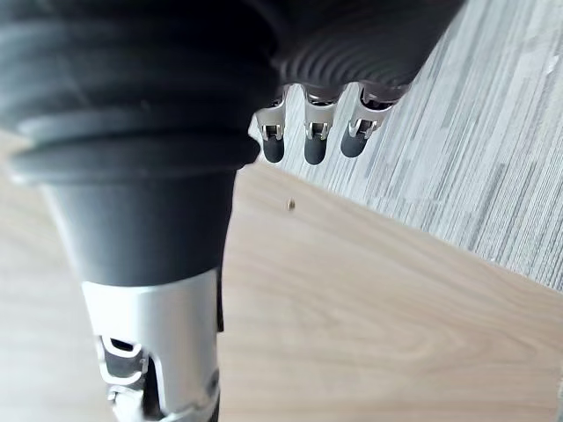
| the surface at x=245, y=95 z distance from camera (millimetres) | 53 |
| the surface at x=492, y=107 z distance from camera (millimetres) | 721 |
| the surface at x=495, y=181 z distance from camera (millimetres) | 665 |
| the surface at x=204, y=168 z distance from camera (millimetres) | 53 |
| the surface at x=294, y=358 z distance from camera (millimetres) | 270 |
